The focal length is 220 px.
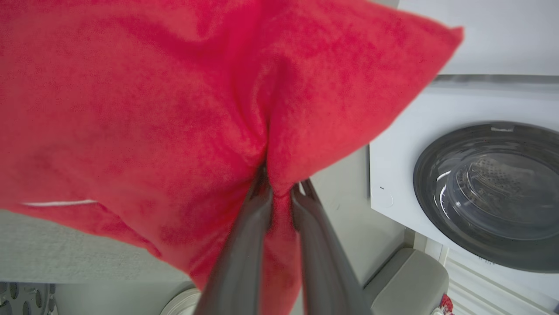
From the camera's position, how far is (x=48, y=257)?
5.12 inches

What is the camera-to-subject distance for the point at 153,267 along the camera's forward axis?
17.9 centimetres

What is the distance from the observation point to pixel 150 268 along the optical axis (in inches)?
6.97

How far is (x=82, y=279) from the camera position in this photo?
5.78 inches

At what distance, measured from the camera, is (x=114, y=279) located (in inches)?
6.32

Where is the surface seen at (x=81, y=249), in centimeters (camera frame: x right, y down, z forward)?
(-13.4, 6.4, 14.0)

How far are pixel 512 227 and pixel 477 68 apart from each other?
0.454 metres

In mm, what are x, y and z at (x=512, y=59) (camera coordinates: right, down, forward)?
(612, -249, 522)

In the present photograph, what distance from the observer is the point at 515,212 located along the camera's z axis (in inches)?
20.77

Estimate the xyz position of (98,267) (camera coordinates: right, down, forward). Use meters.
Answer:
(-0.131, 0.081, 0.150)

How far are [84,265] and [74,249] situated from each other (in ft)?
0.052

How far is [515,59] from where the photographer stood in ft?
1.697

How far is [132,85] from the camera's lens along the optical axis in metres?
0.090

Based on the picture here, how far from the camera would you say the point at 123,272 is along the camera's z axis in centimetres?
16.3
